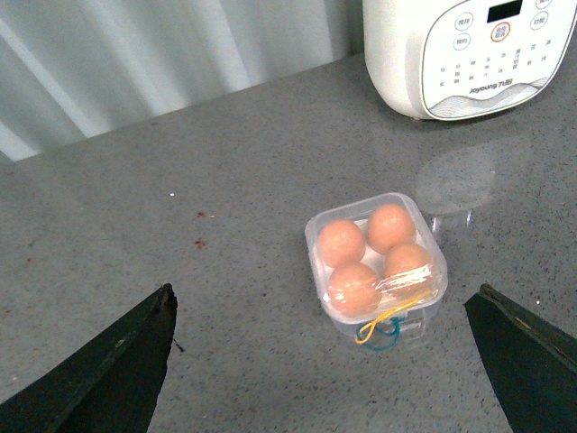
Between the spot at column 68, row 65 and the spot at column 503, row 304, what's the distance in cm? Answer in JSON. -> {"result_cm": 68.4}
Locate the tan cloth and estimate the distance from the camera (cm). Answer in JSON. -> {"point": null, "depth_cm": null}
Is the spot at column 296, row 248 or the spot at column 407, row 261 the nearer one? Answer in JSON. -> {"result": "spot at column 407, row 261"}
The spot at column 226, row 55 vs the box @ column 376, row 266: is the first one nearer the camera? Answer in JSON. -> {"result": false}
